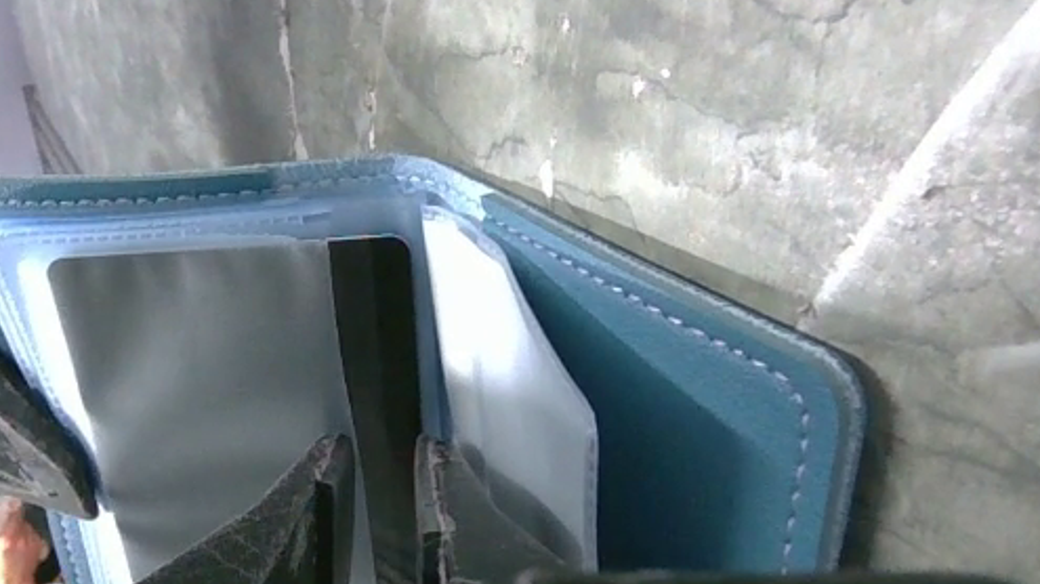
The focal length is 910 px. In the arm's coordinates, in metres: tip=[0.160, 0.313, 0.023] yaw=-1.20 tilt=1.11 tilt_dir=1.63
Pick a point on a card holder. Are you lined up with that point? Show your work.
Card holder: at (721, 400)
Where the gripper would land if it went straight down: (385, 456)
Error right in the image ≈ 0.053 m
Error up in the image ≈ 0.044 m
Image right, in the arm's axes = (cos(yaw), sin(yaw)) = (cos(-1.20), sin(-1.20)) = (0.362, -0.932)
Image up, in the arm's axes = (-sin(yaw), cos(yaw)) = (0.932, 0.362)
Move = error right · image right + error up · image up = 0.053 · (0.362, -0.932) + 0.044 · (0.932, 0.362) = (0.060, -0.033) m
Goal = tip + move = (0.160, 0.313) + (0.060, -0.033) = (0.220, 0.280) m
Length of the move = √(0.060² + (-0.033)²) = 0.068 m
Lined up (within 0.02 m)? 0.068 ≥ 0.02, so no
